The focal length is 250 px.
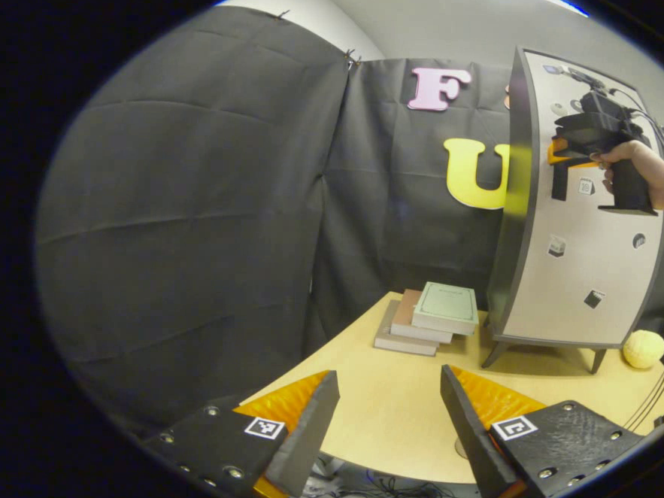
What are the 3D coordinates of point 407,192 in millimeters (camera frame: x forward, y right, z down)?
(929, 305, -270)

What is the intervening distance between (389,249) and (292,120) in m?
0.76

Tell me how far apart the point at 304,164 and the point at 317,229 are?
13.07 inches

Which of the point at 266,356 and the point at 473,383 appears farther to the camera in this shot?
the point at 266,356

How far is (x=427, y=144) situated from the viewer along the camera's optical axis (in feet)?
2.91

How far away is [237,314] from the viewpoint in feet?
2.77

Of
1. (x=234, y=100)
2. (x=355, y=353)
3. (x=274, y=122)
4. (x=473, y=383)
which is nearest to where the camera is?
(x=473, y=383)

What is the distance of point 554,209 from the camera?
31.1 cm

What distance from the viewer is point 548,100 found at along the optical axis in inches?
10.05

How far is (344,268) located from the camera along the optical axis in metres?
1.08

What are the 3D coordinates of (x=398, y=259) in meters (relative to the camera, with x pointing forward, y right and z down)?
(0.994, 0.281, 0.053)

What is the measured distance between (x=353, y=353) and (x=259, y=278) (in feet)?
1.62

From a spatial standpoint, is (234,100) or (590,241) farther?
(234,100)

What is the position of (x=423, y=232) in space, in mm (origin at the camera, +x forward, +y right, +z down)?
(924, 372, -77)

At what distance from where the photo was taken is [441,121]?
33.52 inches

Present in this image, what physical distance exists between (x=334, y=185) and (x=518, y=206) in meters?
0.79

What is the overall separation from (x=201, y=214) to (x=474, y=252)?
1022 millimetres

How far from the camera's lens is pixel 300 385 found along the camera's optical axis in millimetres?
126

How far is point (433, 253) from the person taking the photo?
91.8 centimetres

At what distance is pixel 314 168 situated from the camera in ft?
3.30

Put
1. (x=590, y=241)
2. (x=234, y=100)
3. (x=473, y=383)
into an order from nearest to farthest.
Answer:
(x=473, y=383)
(x=590, y=241)
(x=234, y=100)

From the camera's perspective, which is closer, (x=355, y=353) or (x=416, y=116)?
(x=355, y=353)

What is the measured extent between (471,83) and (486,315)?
1.25 metres
